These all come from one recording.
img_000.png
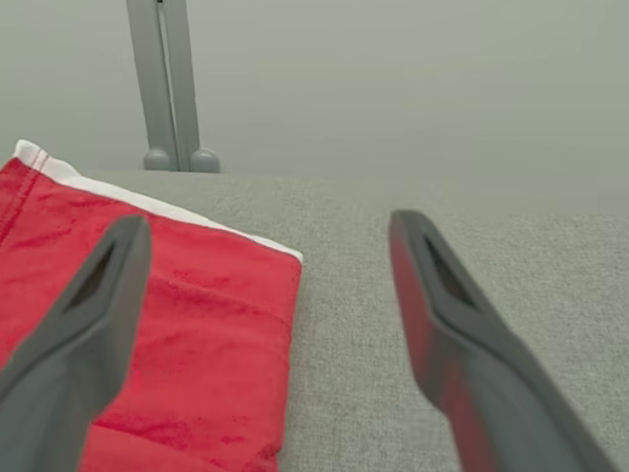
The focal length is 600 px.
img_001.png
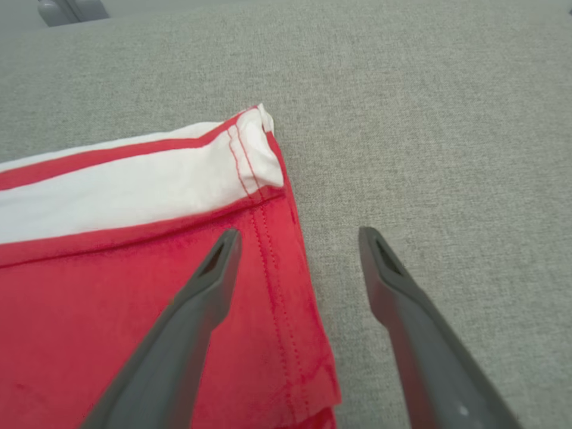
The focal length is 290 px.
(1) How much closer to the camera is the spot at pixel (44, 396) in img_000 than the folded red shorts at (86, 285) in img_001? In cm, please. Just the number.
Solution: 5.6
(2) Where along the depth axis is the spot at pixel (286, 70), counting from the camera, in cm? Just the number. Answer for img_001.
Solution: 18.4
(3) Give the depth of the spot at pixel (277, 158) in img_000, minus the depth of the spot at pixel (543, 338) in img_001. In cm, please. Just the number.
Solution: 70.5
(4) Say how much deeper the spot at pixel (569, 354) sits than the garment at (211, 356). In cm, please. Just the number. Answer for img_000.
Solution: 5.1
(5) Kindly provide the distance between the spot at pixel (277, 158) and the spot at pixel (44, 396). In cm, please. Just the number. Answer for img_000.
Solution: 76.2
